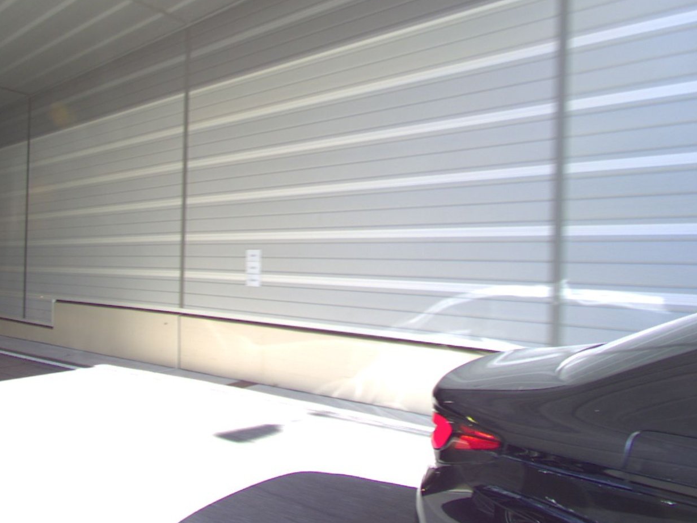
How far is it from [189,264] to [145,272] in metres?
1.09

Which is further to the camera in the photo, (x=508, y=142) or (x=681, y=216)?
(x=508, y=142)

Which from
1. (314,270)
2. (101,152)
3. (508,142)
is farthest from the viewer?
(101,152)

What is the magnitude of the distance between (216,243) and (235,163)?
1048 mm

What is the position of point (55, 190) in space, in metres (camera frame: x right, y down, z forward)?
(-5.42, -1.27, 9.91)

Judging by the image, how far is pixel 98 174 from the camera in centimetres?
906

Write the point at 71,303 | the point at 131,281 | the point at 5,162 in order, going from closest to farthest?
the point at 131,281
the point at 71,303
the point at 5,162

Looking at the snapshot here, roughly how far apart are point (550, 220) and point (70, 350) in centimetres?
820

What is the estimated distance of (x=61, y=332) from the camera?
9.67 metres

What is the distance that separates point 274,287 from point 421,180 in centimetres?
221

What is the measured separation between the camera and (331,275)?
6271mm

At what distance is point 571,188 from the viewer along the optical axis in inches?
192

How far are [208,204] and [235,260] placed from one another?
35.7 inches

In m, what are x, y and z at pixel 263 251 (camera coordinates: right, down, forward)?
(-1.06, -0.11, 6.86)

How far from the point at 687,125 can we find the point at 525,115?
118cm

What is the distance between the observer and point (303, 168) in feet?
21.4

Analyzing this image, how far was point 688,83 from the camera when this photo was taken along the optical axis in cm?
443

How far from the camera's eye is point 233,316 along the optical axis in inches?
280

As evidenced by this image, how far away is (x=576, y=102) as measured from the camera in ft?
16.0

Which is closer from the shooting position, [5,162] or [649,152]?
[649,152]

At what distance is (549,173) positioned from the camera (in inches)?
196

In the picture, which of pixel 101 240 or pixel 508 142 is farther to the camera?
pixel 101 240

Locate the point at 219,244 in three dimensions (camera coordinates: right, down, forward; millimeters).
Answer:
(-1716, -221, 7322)
